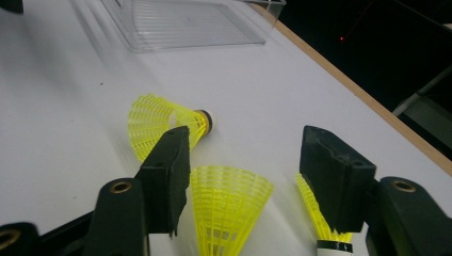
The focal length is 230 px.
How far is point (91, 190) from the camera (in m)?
0.170
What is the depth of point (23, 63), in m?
0.227
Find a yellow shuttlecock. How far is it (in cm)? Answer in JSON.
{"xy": [231, 192], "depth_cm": 15.0}
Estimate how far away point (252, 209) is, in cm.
14.7
